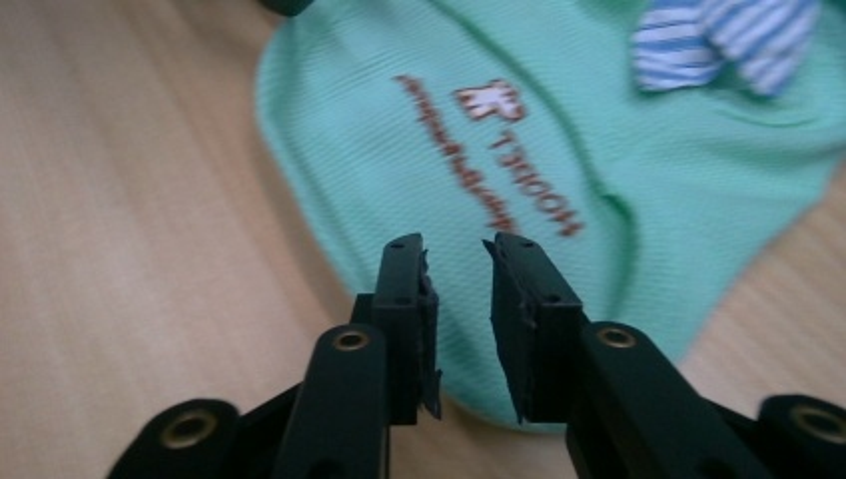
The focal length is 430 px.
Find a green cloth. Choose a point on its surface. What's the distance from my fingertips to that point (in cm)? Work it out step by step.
Where the fingertips would meet: at (456, 272), depth: about 11.2 cm
Green cloth: at (653, 184), depth: about 14.5 cm
Ahead = object depth - fingertip depth = 14.5 - 11.2 = 3.3 cm
Right of the fingertips: about 6.9 cm
Down from the fingertips: about -2.7 cm
Distance = sqrt(ahead^2 + right^2 + down^2) = sqrt(3.3^2 + 6.9^2 + (-2.7)^2) = 8.1 cm
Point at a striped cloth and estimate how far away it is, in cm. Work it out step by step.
Location: (697, 34)
Edges: (635, 47), (805, 47)
Size in the image = 805 - 635 = 170 px
Physical size: about 5.8 cm
Distance from the camera = focal length * physical size / size in the image = 430 * 5.8 / 170 = 14.7 cm
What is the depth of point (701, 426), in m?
0.052
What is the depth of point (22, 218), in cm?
13.6
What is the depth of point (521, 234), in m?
0.126
